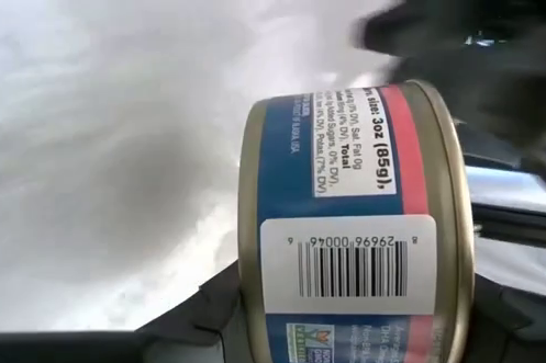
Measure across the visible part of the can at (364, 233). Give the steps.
Physical span ~ 4.4 cm
Edge pixels: (238, 233), (472, 233)
Apparent span = 472 - 238 = 234 px
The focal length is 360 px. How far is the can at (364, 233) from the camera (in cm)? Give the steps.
Depth = focal length * physical span / apparent span = 360 * 4.4 / 234 = 6.8 cm
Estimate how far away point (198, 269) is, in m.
0.139
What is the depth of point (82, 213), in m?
0.094
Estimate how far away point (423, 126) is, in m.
0.073
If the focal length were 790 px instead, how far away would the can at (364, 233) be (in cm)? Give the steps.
Depth = focal length * physical span / apparent span = 790 * 4.4 / 234 = 14.9 cm
